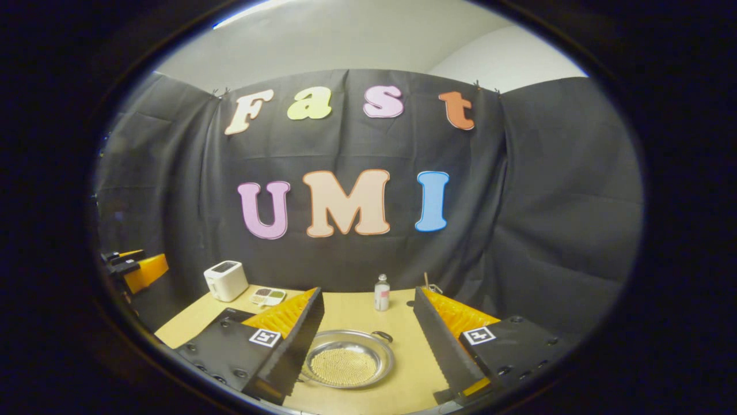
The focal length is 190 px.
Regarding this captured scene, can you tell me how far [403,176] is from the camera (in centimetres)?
83.9

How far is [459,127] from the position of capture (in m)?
0.84

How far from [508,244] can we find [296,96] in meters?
1.44

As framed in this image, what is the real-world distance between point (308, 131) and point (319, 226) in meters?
0.52

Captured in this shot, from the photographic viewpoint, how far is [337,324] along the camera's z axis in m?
0.59

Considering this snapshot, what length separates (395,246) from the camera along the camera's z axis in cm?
87.1

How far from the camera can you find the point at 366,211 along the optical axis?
83.3cm

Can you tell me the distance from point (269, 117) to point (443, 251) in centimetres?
120.1

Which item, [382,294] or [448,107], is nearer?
[382,294]

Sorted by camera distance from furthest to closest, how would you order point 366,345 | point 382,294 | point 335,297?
point 335,297 > point 382,294 > point 366,345

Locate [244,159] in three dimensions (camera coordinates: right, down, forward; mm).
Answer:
(-624, -300, 745)

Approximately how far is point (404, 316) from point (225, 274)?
0.81m

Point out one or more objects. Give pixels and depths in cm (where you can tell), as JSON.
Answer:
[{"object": "wooden table", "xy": [357, 308], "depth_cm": 71.4}, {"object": "pot", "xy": [349, 365]}, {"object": "little bottle", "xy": [381, 293], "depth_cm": 67.8}, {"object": "white toaster", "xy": [226, 280], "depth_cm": 59.8}]

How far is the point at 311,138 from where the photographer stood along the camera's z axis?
781 millimetres

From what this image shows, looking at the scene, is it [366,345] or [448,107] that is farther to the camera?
[448,107]

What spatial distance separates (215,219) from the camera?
760mm

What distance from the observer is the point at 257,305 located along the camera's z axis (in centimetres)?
63.1

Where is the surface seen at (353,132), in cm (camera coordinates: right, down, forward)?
(-7.3, -42.2, 79.1)
